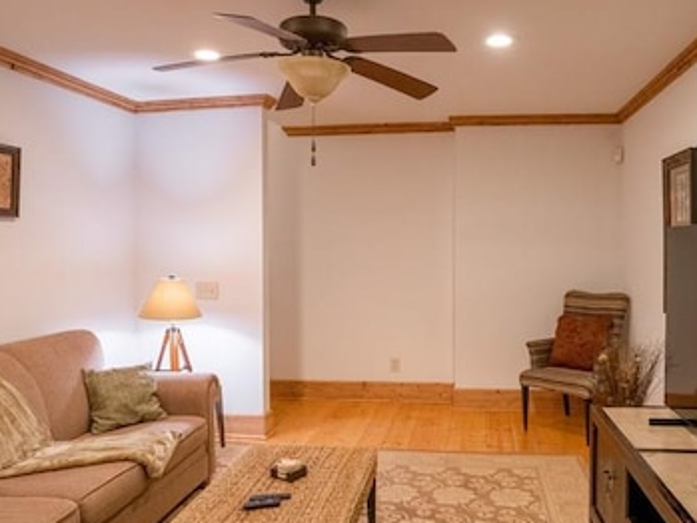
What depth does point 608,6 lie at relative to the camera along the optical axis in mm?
2964

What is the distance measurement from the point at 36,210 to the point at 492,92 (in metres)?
3.11

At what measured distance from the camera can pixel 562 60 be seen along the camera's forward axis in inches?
150

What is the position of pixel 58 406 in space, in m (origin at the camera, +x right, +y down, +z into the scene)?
(-1.50, 0.75, 3.30)

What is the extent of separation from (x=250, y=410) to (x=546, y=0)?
11.0 feet

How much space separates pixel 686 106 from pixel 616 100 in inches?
43.9

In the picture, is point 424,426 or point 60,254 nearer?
point 60,254

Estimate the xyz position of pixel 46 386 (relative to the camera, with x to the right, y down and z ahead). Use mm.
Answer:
(-1561, 648, 3297)

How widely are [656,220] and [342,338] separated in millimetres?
2840

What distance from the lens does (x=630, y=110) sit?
198 inches

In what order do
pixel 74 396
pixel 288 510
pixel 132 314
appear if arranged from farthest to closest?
pixel 132 314 > pixel 74 396 > pixel 288 510

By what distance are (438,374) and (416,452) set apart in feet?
4.99

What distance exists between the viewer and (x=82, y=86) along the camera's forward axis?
14.0 feet

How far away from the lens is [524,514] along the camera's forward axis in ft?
11.0

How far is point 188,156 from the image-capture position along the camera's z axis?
4.87m

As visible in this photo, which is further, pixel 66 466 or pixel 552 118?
pixel 552 118

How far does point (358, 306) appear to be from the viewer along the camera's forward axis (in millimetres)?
5947

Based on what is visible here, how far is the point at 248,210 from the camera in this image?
478 cm

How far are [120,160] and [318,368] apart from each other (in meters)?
2.56

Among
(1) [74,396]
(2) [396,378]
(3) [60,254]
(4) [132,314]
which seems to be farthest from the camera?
(2) [396,378]

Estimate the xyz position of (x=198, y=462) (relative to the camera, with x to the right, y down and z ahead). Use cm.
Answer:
(-84, 112, 357)

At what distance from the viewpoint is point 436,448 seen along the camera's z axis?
14.7 ft

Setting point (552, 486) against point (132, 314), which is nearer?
point (552, 486)
